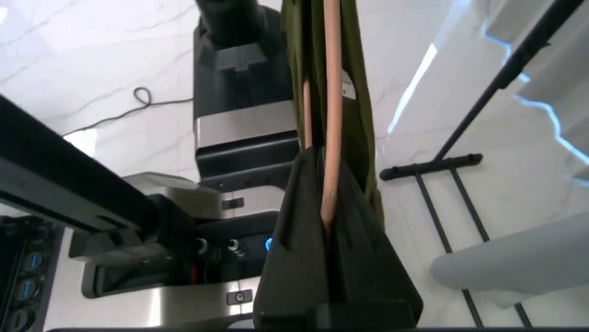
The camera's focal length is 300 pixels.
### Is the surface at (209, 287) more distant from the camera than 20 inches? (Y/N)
N

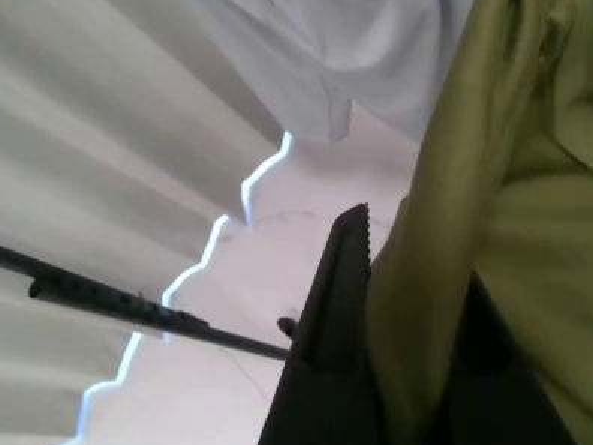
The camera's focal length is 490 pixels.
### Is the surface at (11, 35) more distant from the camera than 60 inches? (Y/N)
N

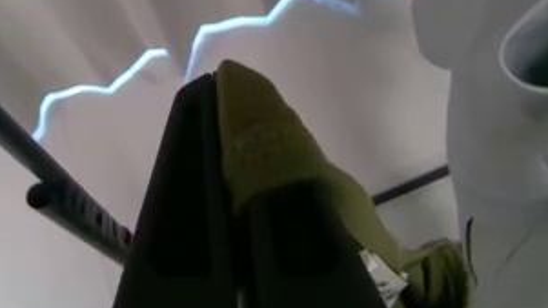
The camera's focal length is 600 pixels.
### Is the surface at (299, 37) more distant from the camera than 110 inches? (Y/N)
N

